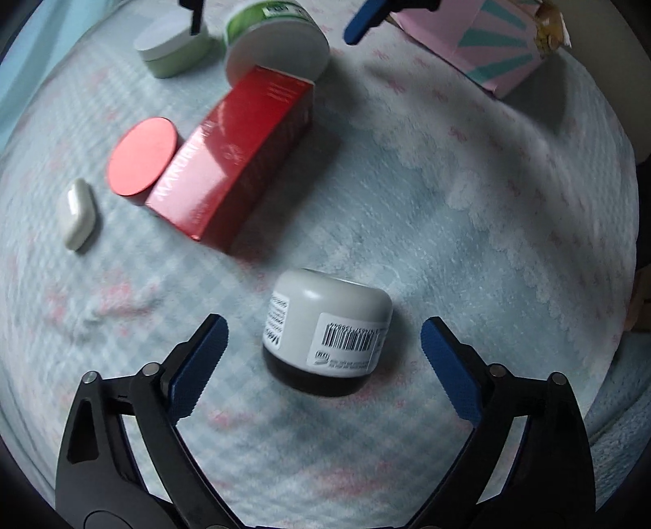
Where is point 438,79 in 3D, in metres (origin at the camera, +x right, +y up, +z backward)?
(0.095, 0.144, -0.162)

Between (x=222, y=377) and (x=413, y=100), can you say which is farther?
(x=413, y=100)

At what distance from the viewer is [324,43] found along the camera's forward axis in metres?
0.12

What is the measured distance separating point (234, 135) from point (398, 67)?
150 millimetres

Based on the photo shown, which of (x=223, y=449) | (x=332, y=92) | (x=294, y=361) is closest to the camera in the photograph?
(x=294, y=361)

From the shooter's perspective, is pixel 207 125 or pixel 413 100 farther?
pixel 413 100

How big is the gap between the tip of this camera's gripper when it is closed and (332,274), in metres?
0.02

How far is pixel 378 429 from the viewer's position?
124mm

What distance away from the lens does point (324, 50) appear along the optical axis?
0.405ft

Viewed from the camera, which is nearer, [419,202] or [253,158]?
[253,158]

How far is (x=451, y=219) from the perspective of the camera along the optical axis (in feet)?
0.47

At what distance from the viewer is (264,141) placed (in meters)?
0.11

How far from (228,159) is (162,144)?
0.05 m

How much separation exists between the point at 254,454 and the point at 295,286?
12.4cm

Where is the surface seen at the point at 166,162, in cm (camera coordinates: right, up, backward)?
(-8.5, 4.6, -10.8)

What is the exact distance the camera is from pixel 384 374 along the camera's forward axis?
0.13m

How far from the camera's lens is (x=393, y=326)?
0.13 meters

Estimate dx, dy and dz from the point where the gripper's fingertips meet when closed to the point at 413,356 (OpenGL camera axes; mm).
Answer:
(51, -28, -1)

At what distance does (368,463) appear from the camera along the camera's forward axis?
11.9 centimetres

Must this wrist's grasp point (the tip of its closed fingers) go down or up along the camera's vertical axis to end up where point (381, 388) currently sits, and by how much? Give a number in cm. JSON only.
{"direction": "down", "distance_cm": 4.6}

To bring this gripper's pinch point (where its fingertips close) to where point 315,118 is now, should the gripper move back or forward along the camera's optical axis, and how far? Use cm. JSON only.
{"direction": "forward", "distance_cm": 2.0}

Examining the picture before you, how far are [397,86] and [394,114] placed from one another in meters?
0.03

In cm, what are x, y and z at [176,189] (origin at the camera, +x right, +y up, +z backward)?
(-7.3, 2.9, -10.4)

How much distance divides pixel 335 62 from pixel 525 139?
17.9 centimetres

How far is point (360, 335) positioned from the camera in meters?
0.09

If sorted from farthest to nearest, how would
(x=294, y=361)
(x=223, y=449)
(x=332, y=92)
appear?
(x=332, y=92) → (x=223, y=449) → (x=294, y=361)

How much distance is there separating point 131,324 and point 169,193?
0.321ft
